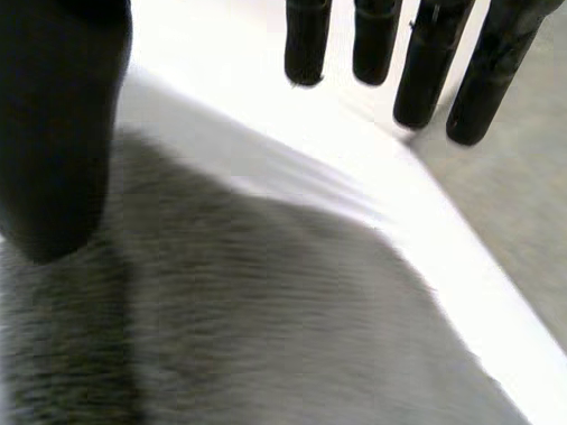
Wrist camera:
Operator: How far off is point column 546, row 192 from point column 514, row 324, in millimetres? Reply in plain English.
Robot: Going straight from point column 514, row 324 to point column 546, row 192 covers 229 millimeters.
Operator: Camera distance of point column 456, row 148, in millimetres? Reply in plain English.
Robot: In camera coordinates, point column 456, row 148 has a depth of 753 millimeters.
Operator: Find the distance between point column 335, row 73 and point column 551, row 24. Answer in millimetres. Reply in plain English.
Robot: Measured in 3D, the distance from point column 335, row 73 to point column 551, row 24 is 353 millimeters.
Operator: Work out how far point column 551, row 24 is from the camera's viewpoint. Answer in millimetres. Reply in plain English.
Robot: From the viewpoint of this photo, point column 551, row 24 is 680 millimeters away.
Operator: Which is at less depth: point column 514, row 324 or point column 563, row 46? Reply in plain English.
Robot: Comparing point column 514, row 324 and point column 563, row 46, the smaller distance from the camera belongs to point column 514, row 324.
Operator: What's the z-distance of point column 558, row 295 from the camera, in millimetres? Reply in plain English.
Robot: The camera sees point column 558, row 295 at a depth of 574 millimeters.
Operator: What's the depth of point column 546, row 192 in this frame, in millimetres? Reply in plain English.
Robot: The depth of point column 546, row 192 is 621 millimeters.
